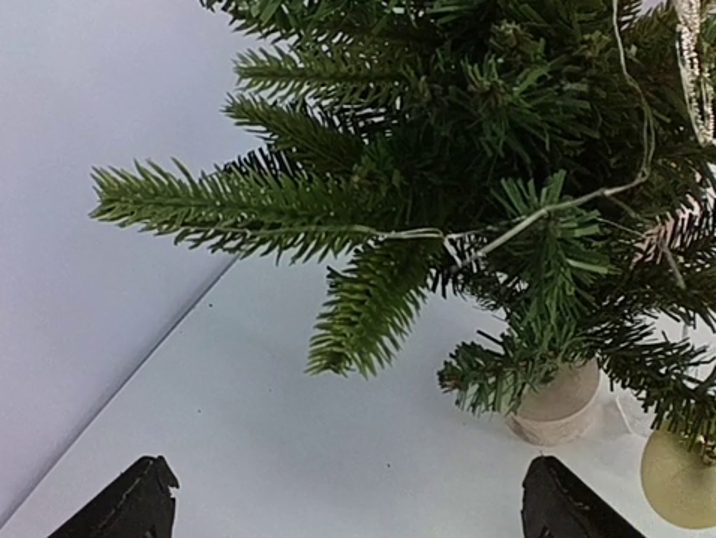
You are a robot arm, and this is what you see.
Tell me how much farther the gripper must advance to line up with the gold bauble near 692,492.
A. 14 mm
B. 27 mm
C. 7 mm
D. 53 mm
B
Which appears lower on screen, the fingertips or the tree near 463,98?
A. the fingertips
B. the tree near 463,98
A
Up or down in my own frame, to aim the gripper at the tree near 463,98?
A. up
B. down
A
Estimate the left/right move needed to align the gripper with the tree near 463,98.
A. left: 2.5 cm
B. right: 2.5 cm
B
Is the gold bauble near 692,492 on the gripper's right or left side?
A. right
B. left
A
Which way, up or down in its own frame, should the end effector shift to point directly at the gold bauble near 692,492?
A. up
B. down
B
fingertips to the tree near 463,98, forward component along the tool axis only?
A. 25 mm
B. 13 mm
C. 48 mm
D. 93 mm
C
